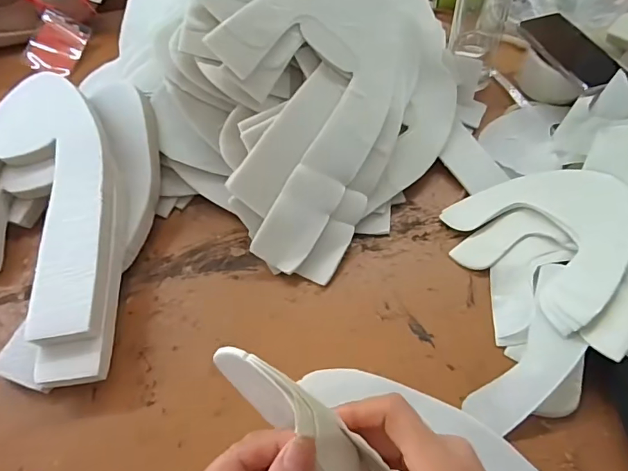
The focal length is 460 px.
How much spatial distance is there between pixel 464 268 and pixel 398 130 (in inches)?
6.74

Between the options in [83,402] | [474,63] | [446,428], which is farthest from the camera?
[474,63]

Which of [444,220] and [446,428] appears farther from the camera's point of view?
[444,220]

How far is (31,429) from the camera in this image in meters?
0.431

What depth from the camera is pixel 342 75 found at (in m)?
0.507

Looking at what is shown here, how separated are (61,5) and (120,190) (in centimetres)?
44.7

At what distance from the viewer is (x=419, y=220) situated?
52.1 centimetres

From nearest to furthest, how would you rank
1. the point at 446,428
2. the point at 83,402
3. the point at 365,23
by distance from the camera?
the point at 446,428, the point at 83,402, the point at 365,23

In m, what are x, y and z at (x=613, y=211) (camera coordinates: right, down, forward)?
(0.312, -0.025, 0.446)

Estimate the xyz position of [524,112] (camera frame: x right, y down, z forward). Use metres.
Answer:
(0.286, -0.166, 0.591)

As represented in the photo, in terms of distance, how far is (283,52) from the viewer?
1.609 ft

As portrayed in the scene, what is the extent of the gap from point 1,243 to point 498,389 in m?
0.535

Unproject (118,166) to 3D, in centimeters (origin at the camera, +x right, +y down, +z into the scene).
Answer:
(-21.6, -7.7, 53.0)

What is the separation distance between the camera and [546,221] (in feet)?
1.553

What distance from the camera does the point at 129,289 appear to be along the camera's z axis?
499 millimetres

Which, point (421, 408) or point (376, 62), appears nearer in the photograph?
point (421, 408)

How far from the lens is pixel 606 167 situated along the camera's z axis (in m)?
0.487

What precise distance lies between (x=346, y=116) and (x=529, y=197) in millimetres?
228

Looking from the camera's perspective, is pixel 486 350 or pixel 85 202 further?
pixel 85 202

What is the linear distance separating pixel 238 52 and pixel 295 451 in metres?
0.382

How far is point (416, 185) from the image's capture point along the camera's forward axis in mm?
545

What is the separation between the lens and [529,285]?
44.2 centimetres

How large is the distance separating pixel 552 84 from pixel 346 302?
413 millimetres
